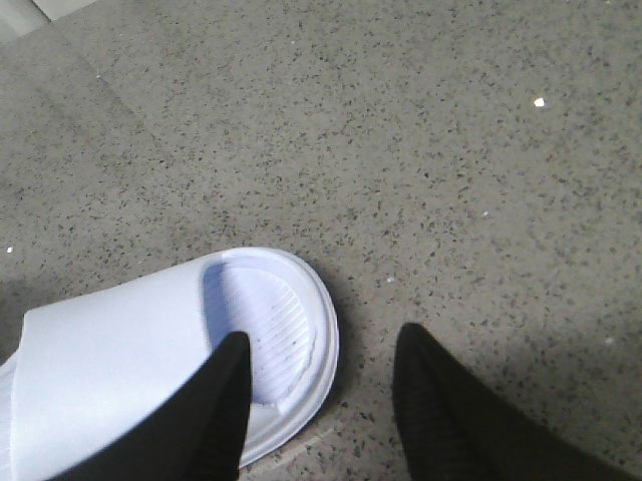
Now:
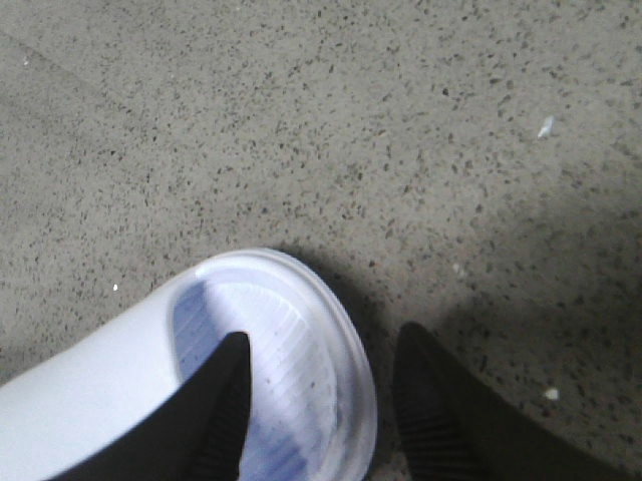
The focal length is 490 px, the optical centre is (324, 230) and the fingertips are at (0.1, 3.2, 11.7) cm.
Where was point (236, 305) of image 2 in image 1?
[247, 283]
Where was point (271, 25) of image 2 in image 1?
[312, 101]
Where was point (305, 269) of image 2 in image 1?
[305, 266]
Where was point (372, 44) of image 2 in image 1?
[383, 132]
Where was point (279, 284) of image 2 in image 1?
[287, 270]
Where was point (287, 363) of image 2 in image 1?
[277, 328]
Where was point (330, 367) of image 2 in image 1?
[311, 332]
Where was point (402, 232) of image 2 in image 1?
[377, 260]
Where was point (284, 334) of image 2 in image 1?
[279, 307]
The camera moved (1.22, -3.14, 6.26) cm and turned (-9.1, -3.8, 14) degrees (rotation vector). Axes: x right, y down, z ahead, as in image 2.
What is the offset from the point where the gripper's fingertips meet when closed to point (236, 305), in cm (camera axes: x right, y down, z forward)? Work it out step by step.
In image 1: (247, 283)
Lens distortion: small
Corrected for the turn = (247, 283) rotated by (9.1, 3.8, -14) degrees = (286, 218)
Disparity in y = 218 − 305 = -87 px
Pixels from centre = 218 − 230 = -12 px
Depth = (focal length × move down − pixels from centre × move ahead) ÷ disparity = (490 × (-3.14) − (-12) × 6.26) ÷ (-87) = (-1538.6 − (-75.12)) ÷ (-87) = -1463.48 ÷ (-87) = 16.8 cm
Right of the camera = (x − centre x) × depth ÷ focal length = (236 − 324) × 16.8 ÷ 490 = -3.0 cm
Down from the camera = (y − centre y) × depth ÷ focal length = (305 − 230) × 16.8 ÷ 490 = 2.6 cm
Offset = (right, down, depth) − fingertips = (-3.0, 2.6, 16.8) − (0.1, 3.2, 11.7) = (-3.1, -0.6, 5.1) cm
If I closed now, would that point be between the fingertips? no
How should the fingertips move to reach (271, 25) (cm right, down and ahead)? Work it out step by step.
In image 1: (312, 101)
Lens distortion: small
Corrected for the turn = (312, 101) rotated by (9.1, 3.8, -14) degrees = (302, 18)
Disparity in x = 302 − 271 = 31 px
Pixels from centre = 302 − 324 = -22 px
Depth = (focal length × move right − pixels from centre × move ahead) ÷ disparity = (490 × 1.22 − (-22) × 6.26) ÷ 31 = (597.8 − (-137.72)) ÷ 31 = 735.52 ÷ 31 = 23.7 cm
Right of the camera = (x − centre x) × depth ÷ focal length = (271 − 324) × 23.7 ÷ 490 = -2.6 cm
Down from the camera = (y − centre y) × depth ÷ focal length = (25 − 230) × 23.7 ÷ 490 = -9.9 cm
Offset = (right, down, depth) − fingertips = (-2.6, -9.9, 23.7) − (0.1, 3.2, 11.7) = (-2.7, -13.1, 12.0) cm
If I closed now, would that point be between the fingertips? no
